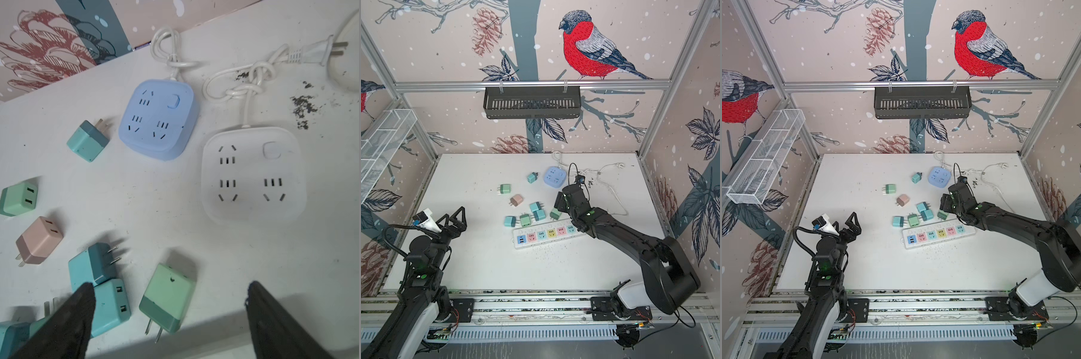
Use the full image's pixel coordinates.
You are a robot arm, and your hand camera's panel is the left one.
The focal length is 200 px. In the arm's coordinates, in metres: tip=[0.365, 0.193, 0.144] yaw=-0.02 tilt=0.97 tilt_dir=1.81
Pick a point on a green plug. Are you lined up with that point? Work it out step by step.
Green plug: pixel (169, 291)
Where the gripper would land, going straight down: (214, 286)
Error right in the picture ≈ -0.040 m
Error up in the picture ≈ -0.004 m
Picture right, in the arm's axes = (cos(yaw), sin(yaw)) = (cos(-0.02), sin(-0.02)) = (1.000, -0.020)
Picture up, in the arm's axes = (-sin(yaw), cos(yaw)) = (0.020, 1.000)
Move = error right × picture right + error up × picture up = -0.040 × (1.000, -0.020) + (-0.004) × (0.020, 1.000) = (-0.040, -0.003) m
Goal = tip + move = (0.365, 0.193) + (-0.040, -0.003) = (0.325, 0.190) m
Length of the move = √((-0.040)² + (-0.003)²) = 0.040 m
Lined up (within 0.02 m)? 0.040 ≥ 0.02, so no
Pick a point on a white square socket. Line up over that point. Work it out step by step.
White square socket: pixel (253, 173)
Where the gripper would land, going straight down: (214, 286)
Error right in the picture ≈ 0.054 m
Error up in the picture ≈ 0.095 m
Picture right, in the arm's axes = (cos(yaw), sin(yaw)) = (cos(-0.02), sin(-0.02)) = (1.000, -0.020)
Picture up, in the arm's axes = (-sin(yaw), cos(yaw)) = (0.020, 1.000)
Move = error right × picture right + error up × picture up = 0.054 × (1.000, -0.020) + 0.095 × (0.020, 1.000) = (0.056, 0.094) m
Goal = tip + move = (0.365, 0.193) + (0.056, 0.094) = (0.421, 0.287) m
Length of the move = √(0.056² + 0.094²) = 0.109 m
Lined up to begin with (within 0.02 m)? 0.109 ≥ 0.02, so no
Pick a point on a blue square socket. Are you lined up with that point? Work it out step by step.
Blue square socket: pixel (157, 119)
Where the gripper would land, going straight down: (214, 286)
Error right in the picture ≈ -0.048 m
Error up in the picture ≈ 0.183 m
Picture right, in the arm's axes = (cos(yaw), sin(yaw)) = (cos(-0.02), sin(-0.02)) = (1.000, -0.020)
Picture up, in the arm's axes = (-sin(yaw), cos(yaw)) = (0.020, 1.000)
Move = error right × picture right + error up × picture up = -0.048 × (1.000, -0.020) + 0.183 × (0.020, 1.000) = (-0.044, 0.184) m
Goal = tip + move = (0.365, 0.193) + (-0.044, 0.184) = (0.321, 0.377) m
Length of the move = √((-0.044)² + 0.184²) = 0.189 m
Lined up (within 0.02 m)? 0.189 ≥ 0.02, so no
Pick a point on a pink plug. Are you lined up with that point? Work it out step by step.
Pink plug: pixel (39, 239)
Where the gripper would land, going straight down: (214, 286)
Error right in the picture ≈ -0.216 m
Error up in the picture ≈ 0.052 m
Picture right, in the arm's axes = (cos(yaw), sin(yaw)) = (cos(-0.02), sin(-0.02)) = (1.000, -0.020)
Picture up, in the arm's axes = (-sin(yaw), cos(yaw)) = (0.020, 1.000)
Move = error right × picture right + error up × picture up = -0.216 × (1.000, -0.020) + 0.052 × (0.020, 1.000) = (-0.215, 0.056) m
Goal = tip + move = (0.365, 0.193) + (-0.215, 0.056) = (0.150, 0.249) m
Length of the move = √((-0.215)² + 0.056²) = 0.222 m
Lined up (within 0.02 m)? 0.222 ≥ 0.02, so no
